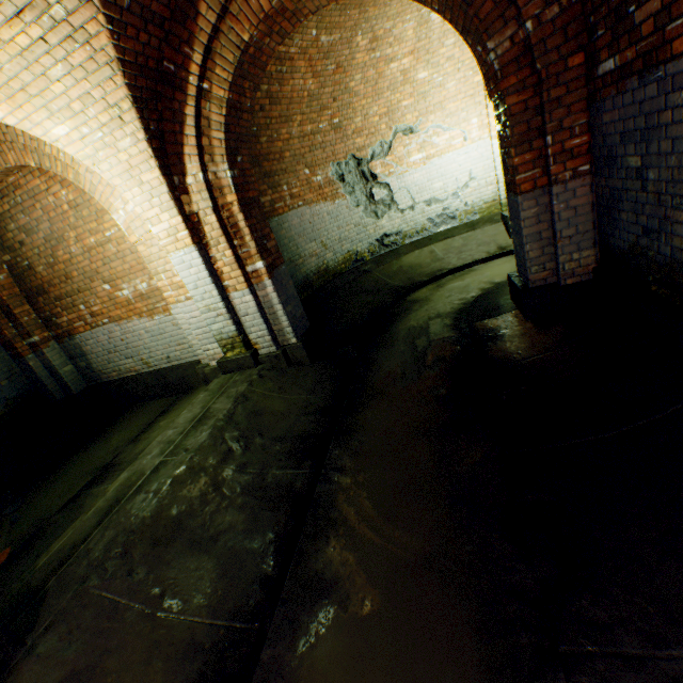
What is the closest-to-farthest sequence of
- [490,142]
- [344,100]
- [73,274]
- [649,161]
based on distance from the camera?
[649,161] → [73,274] → [344,100] → [490,142]

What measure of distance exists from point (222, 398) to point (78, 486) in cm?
240

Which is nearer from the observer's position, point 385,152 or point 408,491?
point 408,491

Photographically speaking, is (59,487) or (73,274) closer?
(59,487)

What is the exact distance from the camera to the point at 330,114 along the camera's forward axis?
6910mm

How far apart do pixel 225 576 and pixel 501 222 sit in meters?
8.79

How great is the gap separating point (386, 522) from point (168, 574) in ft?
5.50

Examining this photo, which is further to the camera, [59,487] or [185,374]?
[185,374]

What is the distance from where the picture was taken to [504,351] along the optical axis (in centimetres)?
390

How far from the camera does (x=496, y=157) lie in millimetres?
7684

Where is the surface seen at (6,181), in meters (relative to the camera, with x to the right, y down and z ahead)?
(-5.20, -2.48, 5.31)

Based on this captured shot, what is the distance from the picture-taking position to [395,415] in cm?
375

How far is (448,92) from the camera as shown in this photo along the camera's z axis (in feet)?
24.0

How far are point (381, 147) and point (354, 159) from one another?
696mm

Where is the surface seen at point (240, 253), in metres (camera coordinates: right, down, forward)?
(-1.39, -1.22, 4.72)

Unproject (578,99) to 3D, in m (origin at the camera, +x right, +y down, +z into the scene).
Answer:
(2.20, -2.24, 3.16)

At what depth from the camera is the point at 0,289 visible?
5977 millimetres

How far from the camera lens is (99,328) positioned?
6.27m

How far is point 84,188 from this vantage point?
15.6 feet

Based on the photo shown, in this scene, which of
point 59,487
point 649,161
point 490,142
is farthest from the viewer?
point 490,142

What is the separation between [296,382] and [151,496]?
2193mm

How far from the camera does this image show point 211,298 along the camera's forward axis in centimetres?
482

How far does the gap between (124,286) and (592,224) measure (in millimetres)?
6647
